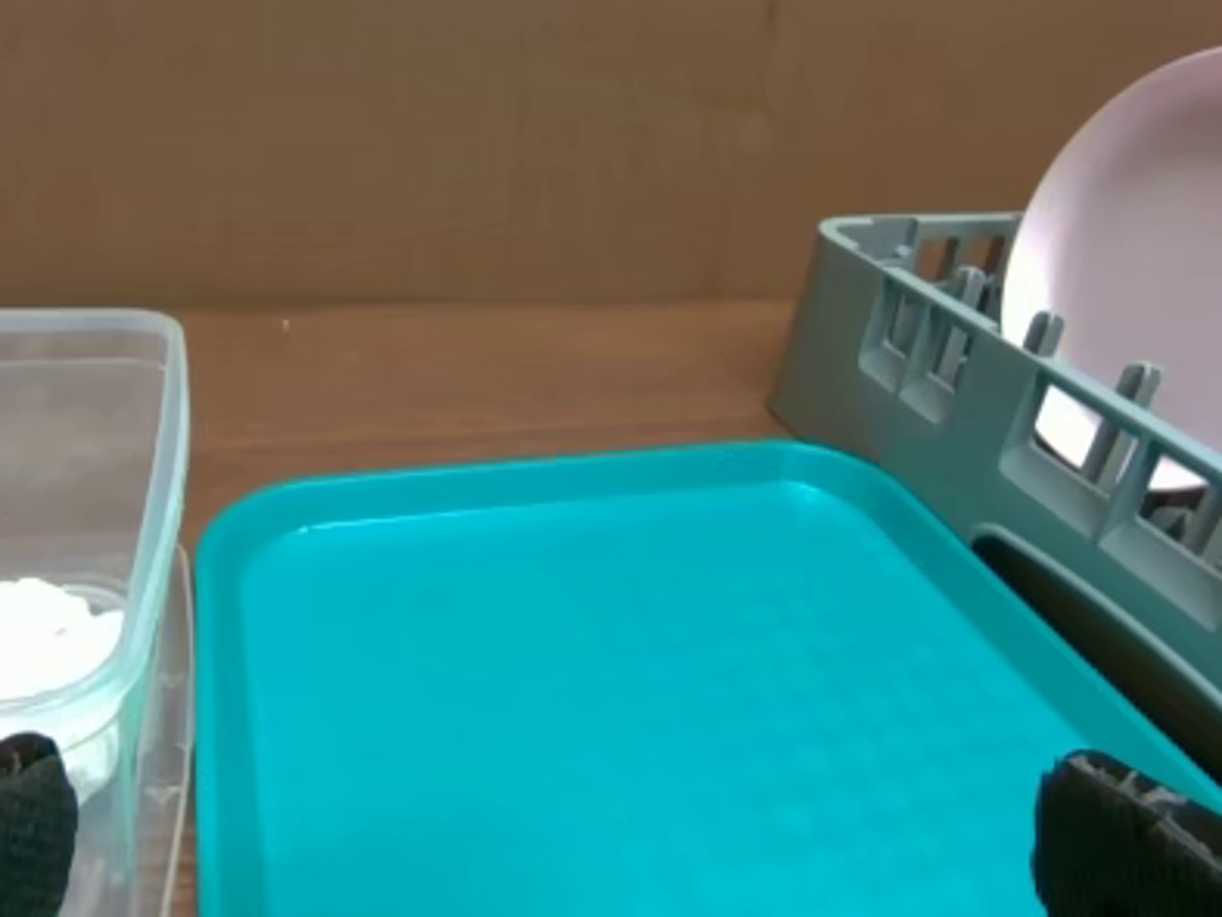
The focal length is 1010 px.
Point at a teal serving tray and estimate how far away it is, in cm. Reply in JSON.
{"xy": [642, 713], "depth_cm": 33.4}
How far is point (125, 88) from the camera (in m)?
0.523
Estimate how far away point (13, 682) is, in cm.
28.1
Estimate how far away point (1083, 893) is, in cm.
8.8
